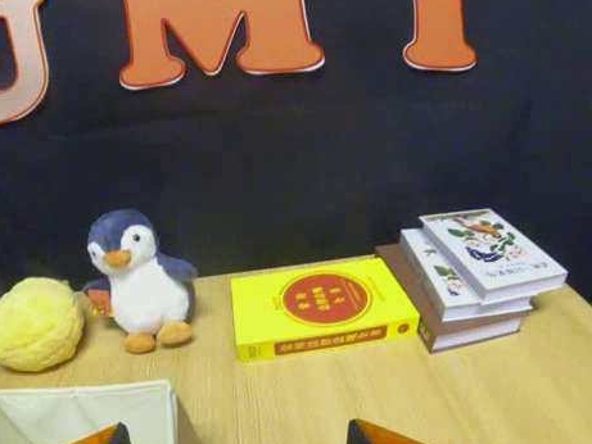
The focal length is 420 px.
Q1. Please, the length of the yellow book @ <321, 308> (centimetres)?
A1. 25.7 centimetres

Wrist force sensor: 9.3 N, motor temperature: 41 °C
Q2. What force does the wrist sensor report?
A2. The wrist sensor reports a force of 9.3 N.

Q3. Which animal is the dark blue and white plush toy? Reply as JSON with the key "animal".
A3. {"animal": "penguin"}

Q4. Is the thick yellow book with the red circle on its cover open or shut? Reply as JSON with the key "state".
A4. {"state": "shut"}

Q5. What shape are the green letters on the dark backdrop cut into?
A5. The letters are orange, not green.

